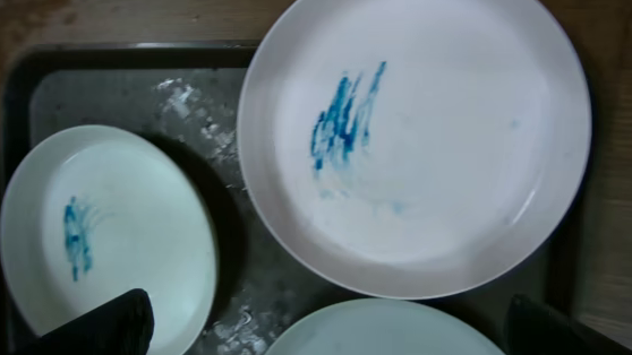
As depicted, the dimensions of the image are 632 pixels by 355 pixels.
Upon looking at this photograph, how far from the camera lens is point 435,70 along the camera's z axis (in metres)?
0.202

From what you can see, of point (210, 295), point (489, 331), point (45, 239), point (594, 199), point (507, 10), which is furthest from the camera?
point (45, 239)

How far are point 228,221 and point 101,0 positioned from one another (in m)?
0.191

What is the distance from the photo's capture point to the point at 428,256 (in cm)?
22.2

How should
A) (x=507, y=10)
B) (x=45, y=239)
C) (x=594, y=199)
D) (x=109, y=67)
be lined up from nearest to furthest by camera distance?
(x=507, y=10), (x=594, y=199), (x=109, y=67), (x=45, y=239)

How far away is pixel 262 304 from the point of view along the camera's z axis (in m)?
0.260

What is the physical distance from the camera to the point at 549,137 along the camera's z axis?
0.189m

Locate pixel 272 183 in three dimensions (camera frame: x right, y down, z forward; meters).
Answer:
(-0.027, 0.004, 0.233)

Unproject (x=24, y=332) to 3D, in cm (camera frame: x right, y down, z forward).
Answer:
(-24.5, 13.1, 31.7)

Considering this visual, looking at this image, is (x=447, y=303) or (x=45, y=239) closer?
(x=447, y=303)

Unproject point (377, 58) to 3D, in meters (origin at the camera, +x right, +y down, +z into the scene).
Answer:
(0.035, -0.068, 0.207)

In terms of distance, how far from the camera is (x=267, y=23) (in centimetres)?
24.4

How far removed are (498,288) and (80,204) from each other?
12.01 inches

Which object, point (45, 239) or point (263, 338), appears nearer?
point (263, 338)

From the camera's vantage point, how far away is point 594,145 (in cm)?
20.1

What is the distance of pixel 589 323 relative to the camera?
20.9 cm

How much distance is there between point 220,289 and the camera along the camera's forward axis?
0.268 meters

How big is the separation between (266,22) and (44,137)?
203mm

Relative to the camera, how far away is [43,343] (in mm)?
66

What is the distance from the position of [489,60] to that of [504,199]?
7.8cm

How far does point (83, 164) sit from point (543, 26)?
31.3 cm

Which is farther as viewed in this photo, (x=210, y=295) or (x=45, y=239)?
(x=45, y=239)

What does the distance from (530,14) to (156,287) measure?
0.968 feet
